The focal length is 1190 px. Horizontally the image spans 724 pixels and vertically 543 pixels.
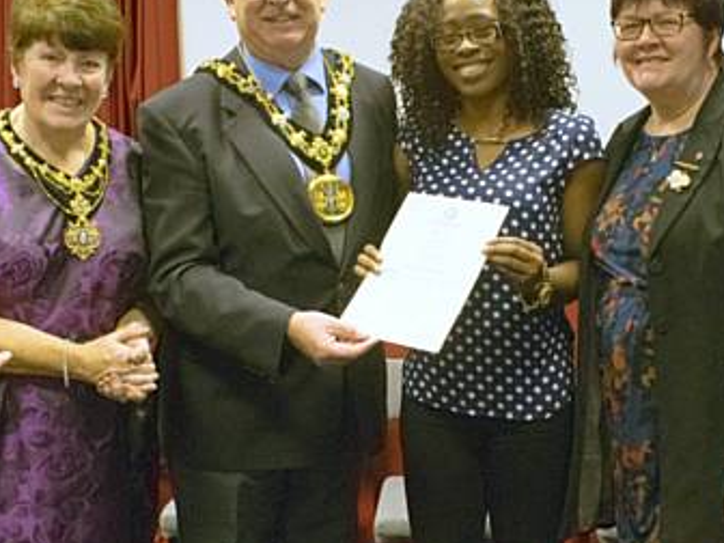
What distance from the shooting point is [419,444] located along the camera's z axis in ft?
7.83

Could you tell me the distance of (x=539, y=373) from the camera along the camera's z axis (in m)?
2.34

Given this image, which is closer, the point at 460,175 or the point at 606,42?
the point at 460,175

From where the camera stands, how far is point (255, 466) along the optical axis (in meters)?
2.27

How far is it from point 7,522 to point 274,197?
2.57 feet

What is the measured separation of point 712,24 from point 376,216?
72cm

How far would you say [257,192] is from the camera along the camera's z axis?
88.1 inches

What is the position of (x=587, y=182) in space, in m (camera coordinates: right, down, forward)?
(0.45, -0.18, 2.39)

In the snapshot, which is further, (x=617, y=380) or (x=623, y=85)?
(x=623, y=85)

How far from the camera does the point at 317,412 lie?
229 centimetres

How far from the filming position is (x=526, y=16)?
2.35 metres

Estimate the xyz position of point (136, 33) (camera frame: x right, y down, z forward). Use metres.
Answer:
(-0.75, -0.79, 3.96)

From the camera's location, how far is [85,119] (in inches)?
87.8

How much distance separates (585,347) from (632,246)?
0.23m

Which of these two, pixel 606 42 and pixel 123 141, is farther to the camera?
pixel 606 42

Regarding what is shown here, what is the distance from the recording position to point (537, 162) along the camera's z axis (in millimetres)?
2346

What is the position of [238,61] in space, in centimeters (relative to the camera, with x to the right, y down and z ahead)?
(-24, -41, 234)

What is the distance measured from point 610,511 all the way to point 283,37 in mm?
1110

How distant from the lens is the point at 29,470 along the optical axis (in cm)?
220

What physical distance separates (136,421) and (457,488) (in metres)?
0.65

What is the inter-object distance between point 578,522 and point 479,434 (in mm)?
256
